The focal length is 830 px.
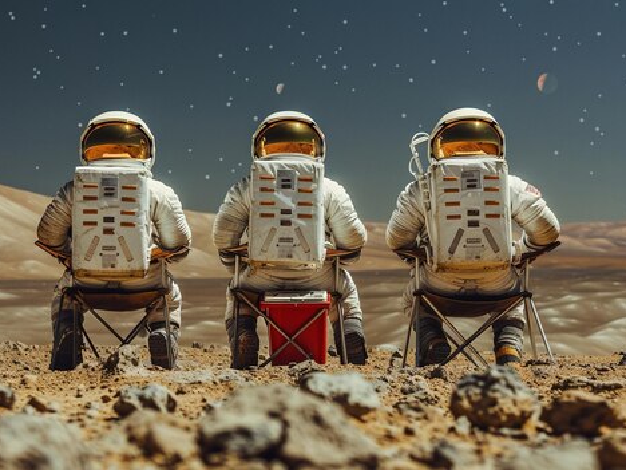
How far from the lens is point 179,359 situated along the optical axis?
652 centimetres

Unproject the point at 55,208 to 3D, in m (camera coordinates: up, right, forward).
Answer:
(0.17, -1.66, 5.28)

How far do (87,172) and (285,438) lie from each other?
3.60 m

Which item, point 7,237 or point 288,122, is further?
point 7,237

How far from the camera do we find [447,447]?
185cm

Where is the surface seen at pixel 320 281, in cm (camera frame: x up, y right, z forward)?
(-30, 5, 538)

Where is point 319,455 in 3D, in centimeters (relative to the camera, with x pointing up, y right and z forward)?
(-46, 1, 172)

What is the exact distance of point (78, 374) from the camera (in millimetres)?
4531

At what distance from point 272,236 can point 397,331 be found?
3912mm

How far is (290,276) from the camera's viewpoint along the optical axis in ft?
17.3

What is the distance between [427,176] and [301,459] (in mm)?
3481

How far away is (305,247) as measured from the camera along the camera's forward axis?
5006mm

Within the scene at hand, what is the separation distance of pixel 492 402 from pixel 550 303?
8.10m

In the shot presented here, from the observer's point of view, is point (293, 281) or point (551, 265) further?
point (551, 265)

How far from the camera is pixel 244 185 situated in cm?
527

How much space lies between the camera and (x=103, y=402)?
312 cm

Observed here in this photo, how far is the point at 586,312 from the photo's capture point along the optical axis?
9.39 m

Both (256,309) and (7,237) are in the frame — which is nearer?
(256,309)

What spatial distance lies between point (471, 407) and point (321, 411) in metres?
0.87

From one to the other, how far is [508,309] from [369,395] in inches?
113

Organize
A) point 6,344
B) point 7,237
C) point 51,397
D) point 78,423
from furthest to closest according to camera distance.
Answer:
point 7,237
point 6,344
point 51,397
point 78,423

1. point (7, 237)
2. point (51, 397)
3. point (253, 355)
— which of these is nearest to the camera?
point (51, 397)

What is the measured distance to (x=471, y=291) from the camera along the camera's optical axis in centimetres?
520
